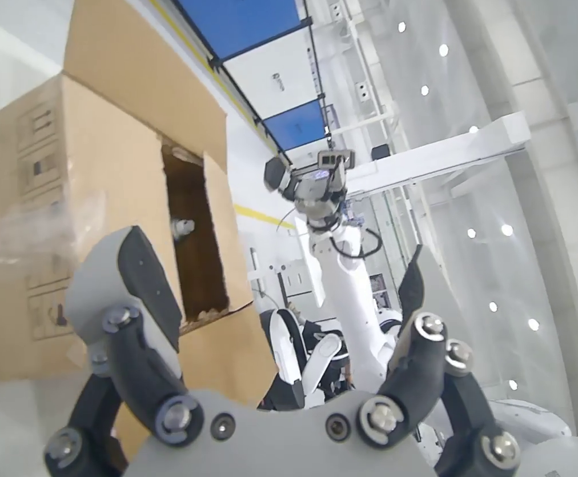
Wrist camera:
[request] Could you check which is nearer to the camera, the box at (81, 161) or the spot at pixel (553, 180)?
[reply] When the box at (81, 161) and the spot at pixel (553, 180) are compared by distance to the camera, the closer is the box at (81, 161).
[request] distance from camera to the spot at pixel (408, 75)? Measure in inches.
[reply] The depth of the spot at pixel (408, 75) is 295.1 inches.
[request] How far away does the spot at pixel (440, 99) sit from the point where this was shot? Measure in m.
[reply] The depth of the spot at pixel (440, 99) is 7.294 metres.
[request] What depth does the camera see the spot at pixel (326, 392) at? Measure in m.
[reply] The estimated depth of the spot at pixel (326, 392) from the camera is 2.674 metres.
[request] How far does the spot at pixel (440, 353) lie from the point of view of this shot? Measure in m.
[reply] Relative to the camera, the spot at pixel (440, 353) sits at a depth of 0.076 metres.
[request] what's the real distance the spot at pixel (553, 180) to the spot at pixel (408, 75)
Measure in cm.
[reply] Taking depth into account, the spot at pixel (553, 180) and the spot at pixel (408, 75) are 448.2 centimetres apart.
